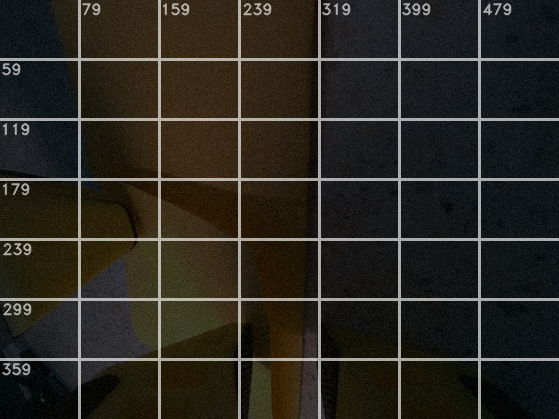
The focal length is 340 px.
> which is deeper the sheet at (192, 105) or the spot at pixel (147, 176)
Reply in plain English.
It would be the spot at pixel (147, 176).
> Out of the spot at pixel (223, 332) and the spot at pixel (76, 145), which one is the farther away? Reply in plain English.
The spot at pixel (76, 145).
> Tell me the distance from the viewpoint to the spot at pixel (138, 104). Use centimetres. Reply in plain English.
Its depth is about 10.3 centimetres.
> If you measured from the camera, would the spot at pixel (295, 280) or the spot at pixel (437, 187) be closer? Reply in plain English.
The nearer one is the spot at pixel (437, 187).
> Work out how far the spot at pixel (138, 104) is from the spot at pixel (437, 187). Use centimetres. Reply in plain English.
I'd say 8.7 centimetres.
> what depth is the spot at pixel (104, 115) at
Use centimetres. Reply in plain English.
Estimated at 11.6 centimetres.
